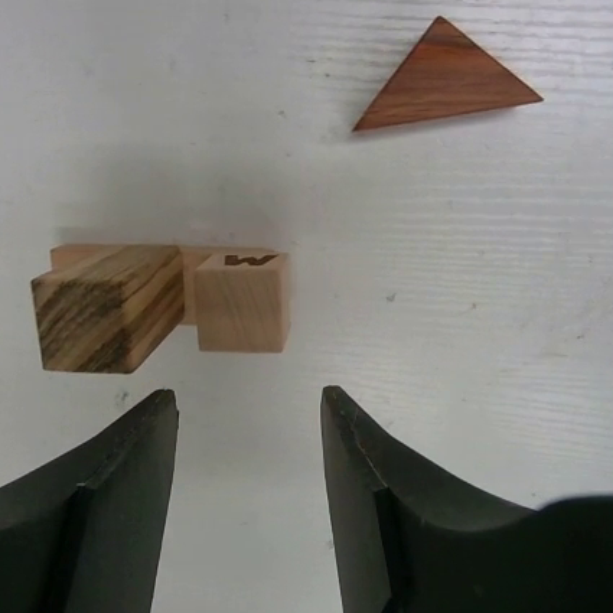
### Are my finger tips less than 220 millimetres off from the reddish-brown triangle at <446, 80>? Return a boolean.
true

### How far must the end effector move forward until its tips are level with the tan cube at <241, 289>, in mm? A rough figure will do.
50

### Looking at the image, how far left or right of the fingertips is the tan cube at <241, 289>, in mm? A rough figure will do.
left 3

